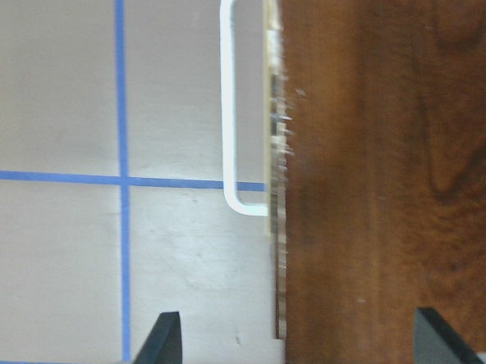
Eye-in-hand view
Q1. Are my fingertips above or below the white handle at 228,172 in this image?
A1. Below

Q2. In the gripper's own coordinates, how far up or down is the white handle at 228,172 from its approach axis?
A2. Up by 3.6 cm

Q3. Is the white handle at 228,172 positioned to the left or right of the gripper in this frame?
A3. Left

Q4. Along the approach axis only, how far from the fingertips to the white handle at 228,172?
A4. About 28.6 cm

